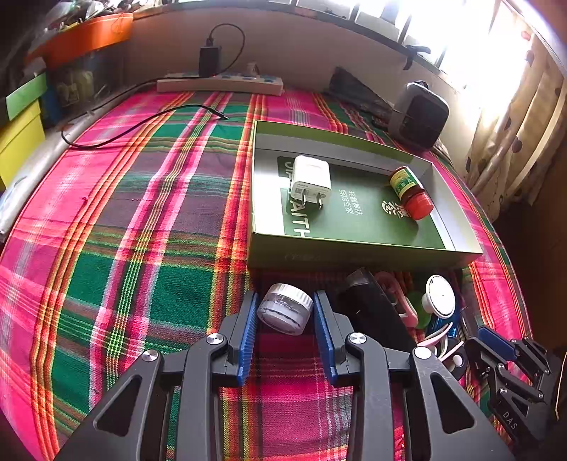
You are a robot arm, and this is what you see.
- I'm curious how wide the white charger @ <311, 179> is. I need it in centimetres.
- About 3.3 centimetres
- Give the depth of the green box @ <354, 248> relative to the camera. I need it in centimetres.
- About 12.5 centimetres
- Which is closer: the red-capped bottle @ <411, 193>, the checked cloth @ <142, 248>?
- The checked cloth
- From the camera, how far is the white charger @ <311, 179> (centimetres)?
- About 17.3 centimetres
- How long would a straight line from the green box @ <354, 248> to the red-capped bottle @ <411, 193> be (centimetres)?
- About 12.5 centimetres
